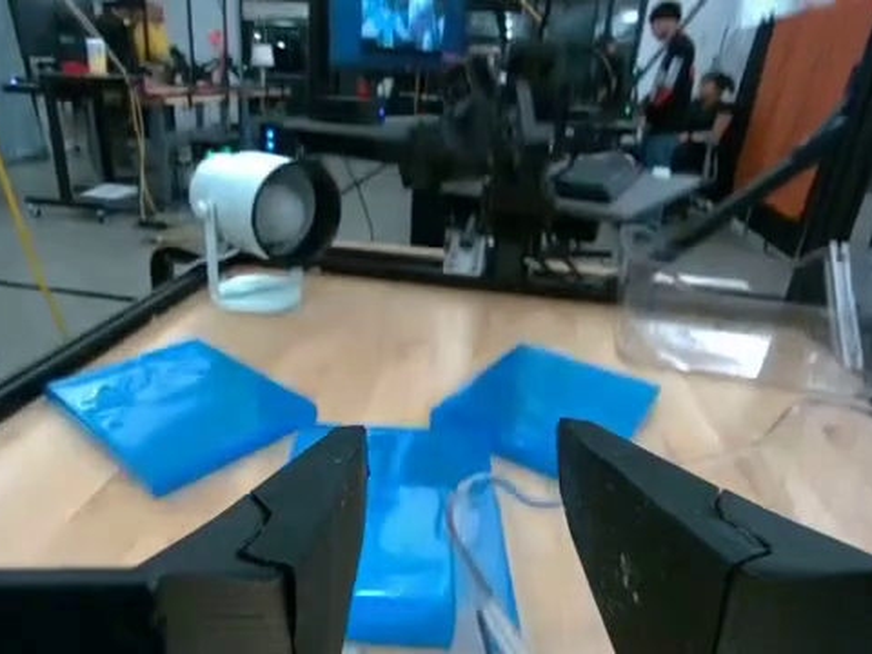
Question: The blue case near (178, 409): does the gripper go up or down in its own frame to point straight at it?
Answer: To aim directly at the blue case near (178, 409), the end effector must shift, in its own frame, down.

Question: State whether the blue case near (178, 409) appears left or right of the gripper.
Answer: The side of the gripper that the blue case near (178, 409) is on is the left.

